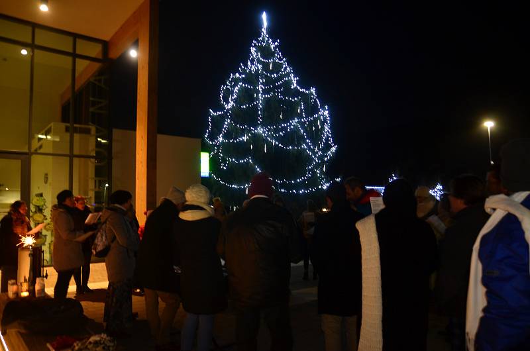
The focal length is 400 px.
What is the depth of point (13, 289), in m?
5.719
